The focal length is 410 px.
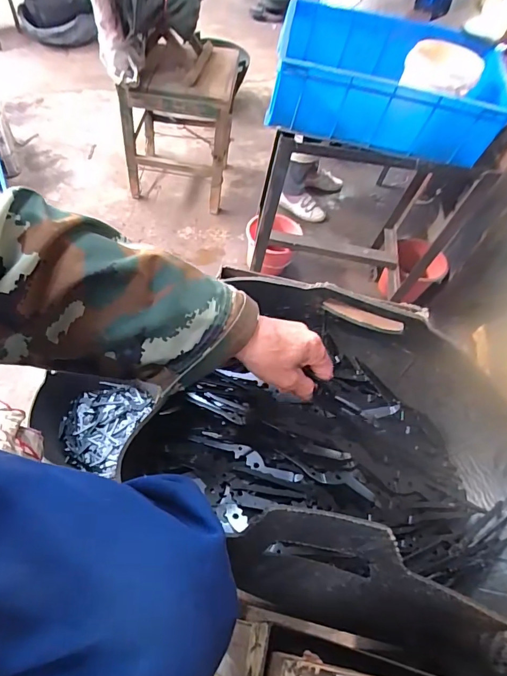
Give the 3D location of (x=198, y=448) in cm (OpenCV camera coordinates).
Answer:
(-6.4, 12.8, 45.2)

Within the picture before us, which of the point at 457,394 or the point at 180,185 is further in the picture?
the point at 180,185

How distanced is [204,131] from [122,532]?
7.128ft

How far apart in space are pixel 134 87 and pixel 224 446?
1.61 m

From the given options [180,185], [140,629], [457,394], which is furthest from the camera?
[180,185]

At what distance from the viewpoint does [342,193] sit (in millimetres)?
2206

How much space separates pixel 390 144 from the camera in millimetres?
1106

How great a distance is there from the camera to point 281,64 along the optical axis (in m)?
1.00

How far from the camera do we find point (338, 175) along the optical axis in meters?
2.43

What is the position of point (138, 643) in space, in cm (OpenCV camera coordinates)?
(-5.9, 16.0, 19.0)

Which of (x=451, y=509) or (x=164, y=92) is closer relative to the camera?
(x=451, y=509)

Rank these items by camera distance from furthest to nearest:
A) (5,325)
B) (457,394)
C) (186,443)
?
(457,394)
(186,443)
(5,325)

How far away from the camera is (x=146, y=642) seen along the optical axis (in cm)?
19.1

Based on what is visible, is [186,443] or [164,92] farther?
[164,92]

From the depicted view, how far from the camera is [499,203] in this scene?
57.16 inches

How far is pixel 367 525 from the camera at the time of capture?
13.25 inches

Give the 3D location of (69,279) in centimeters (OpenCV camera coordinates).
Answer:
(-13.9, -4.3, 29.8)

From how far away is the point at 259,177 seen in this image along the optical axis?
2.15 m

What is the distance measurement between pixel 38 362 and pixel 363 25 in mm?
1233

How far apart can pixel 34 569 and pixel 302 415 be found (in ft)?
1.16

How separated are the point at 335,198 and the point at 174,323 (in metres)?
2.00

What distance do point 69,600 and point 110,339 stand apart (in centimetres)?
20.4

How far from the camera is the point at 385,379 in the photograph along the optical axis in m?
0.56
